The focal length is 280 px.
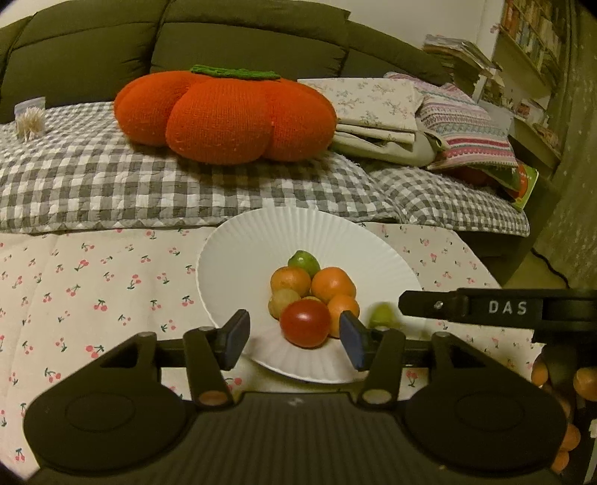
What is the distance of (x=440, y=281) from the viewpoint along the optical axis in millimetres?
344

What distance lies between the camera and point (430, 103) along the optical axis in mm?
561

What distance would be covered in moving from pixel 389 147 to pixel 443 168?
0.549 feet

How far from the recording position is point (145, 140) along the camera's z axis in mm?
297

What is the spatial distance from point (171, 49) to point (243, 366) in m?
0.84

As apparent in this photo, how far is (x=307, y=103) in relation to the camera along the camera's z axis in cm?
34.4

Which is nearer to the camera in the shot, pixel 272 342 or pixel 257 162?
pixel 272 342

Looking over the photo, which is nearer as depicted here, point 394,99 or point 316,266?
point 316,266

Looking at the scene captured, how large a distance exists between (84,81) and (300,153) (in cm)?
71.1

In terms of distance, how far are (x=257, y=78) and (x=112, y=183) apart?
0.822 ft

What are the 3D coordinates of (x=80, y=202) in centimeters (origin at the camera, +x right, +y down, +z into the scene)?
(-25.4, -5.7, 25.4)

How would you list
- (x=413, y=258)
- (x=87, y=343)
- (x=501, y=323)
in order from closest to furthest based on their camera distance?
(x=501, y=323) < (x=87, y=343) < (x=413, y=258)

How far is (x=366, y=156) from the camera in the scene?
0.56 m

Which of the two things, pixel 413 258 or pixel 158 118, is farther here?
pixel 413 258

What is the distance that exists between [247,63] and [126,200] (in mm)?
612

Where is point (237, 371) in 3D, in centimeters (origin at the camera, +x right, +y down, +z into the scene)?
(-4.4, 9.2, 19.6)

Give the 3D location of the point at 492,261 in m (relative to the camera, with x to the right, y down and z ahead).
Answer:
(0.589, 0.033, 0.677)

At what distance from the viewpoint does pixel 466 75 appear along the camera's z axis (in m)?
0.88

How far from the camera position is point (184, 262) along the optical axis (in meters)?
0.27

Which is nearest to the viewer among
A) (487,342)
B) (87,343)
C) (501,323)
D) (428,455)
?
(428,455)

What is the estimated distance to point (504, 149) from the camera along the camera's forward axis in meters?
0.54

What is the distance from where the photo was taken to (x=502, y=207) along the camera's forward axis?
600 mm

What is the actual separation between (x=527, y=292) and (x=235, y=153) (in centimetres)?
31.1
